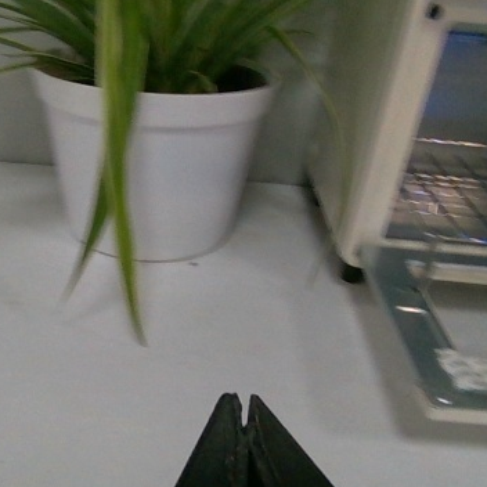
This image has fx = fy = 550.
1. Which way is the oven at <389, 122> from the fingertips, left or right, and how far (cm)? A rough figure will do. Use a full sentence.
Compared with the fingertips, the oven at <389, 122> sits off to the side by 12 cm right.
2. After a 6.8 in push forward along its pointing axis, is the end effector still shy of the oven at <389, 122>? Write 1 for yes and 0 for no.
1
